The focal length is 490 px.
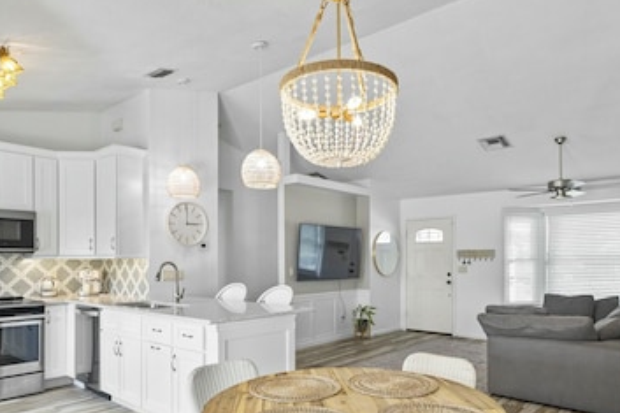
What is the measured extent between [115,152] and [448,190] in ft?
16.5

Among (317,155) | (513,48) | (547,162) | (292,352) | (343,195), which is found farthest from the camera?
(343,195)

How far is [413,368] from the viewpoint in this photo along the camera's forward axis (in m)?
2.40

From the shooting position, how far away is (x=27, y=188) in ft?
16.1

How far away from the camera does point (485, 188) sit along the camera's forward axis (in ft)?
24.6

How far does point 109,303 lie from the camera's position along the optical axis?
448cm

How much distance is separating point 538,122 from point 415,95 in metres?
1.38

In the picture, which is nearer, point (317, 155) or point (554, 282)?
point (317, 155)

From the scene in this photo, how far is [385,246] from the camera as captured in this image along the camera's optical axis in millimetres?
8465

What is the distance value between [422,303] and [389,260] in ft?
3.10

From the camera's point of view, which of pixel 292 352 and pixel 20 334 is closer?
pixel 292 352

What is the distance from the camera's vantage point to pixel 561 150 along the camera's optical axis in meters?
5.84

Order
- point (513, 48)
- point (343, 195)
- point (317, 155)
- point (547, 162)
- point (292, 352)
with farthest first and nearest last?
1. point (343, 195)
2. point (547, 162)
3. point (513, 48)
4. point (292, 352)
5. point (317, 155)

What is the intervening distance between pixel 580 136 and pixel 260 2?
3968 millimetres

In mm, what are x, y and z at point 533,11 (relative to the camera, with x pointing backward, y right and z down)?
(-3941, 1752, -1492)

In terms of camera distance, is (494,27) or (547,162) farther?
(547,162)

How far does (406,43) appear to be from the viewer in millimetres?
4680

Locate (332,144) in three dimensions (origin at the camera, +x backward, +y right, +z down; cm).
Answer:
(-247, 12, -29)

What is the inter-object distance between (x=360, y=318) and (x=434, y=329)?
1.46 m

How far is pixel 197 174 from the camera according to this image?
17.2ft

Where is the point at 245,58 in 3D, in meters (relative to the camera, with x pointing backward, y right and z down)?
(-4.51, -0.55, -1.26)

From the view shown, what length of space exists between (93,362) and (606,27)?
521cm

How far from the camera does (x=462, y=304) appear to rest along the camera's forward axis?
7749mm
